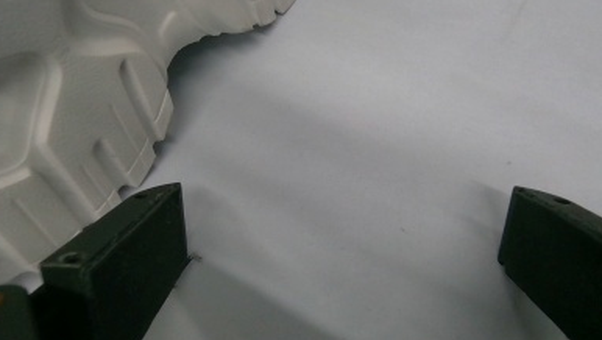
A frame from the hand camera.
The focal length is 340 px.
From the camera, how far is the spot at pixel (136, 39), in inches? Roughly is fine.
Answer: Around 4in.
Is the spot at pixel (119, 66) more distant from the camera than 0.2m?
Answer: nope
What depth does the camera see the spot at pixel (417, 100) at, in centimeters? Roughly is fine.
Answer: 13cm.
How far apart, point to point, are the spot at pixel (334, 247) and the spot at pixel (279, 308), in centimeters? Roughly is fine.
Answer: Around 3cm, point to point.
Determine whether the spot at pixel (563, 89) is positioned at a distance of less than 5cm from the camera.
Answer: nope
